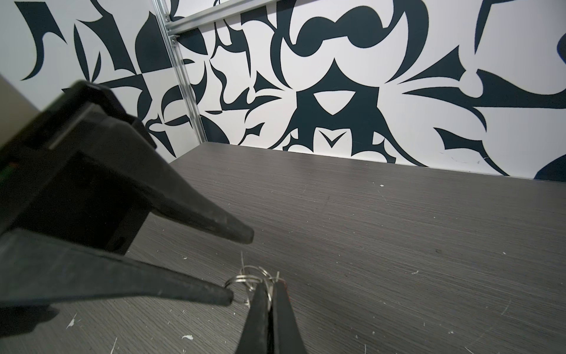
What distance separates the spot at pixel (367, 210) from the camera?
(1) 16.2 in
(2) 8.6 in
(3) 2.4 in
(4) 4.5 in
Answer: (1)
Work out how far the spot at pixel (419, 80) is from the camera's viewpoint.
(1) 17.6 in
(2) 32.8 in
Answer: (1)
Estimate depth: the spot at pixel (288, 217).
(1) 16.7 in
(2) 32.0 in
Answer: (1)
Need depth of the spot at pixel (189, 64) from the camera.
(1) 63.0 in
(2) 13.6 in
(3) 29.2 in
Answer: (3)
